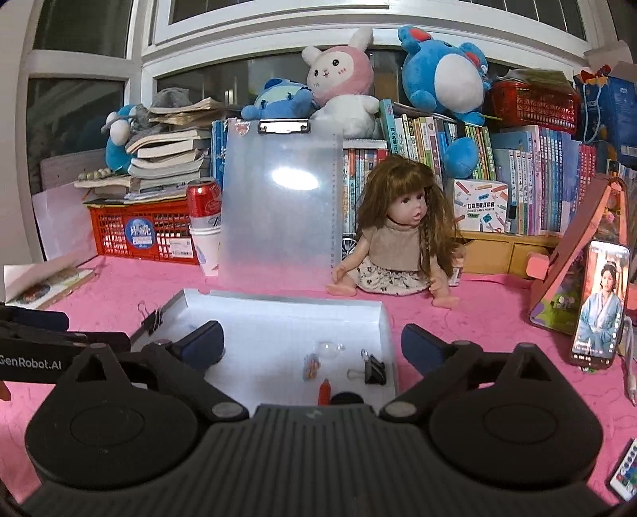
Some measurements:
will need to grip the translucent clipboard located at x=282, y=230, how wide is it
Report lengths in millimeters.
I'd say 218mm.
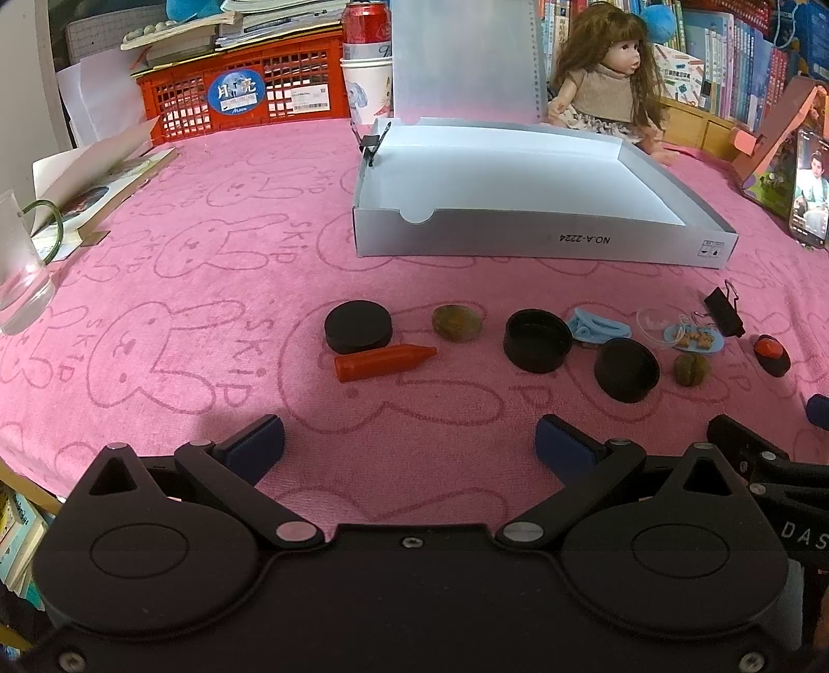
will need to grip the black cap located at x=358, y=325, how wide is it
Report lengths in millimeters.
I'd say 33mm.
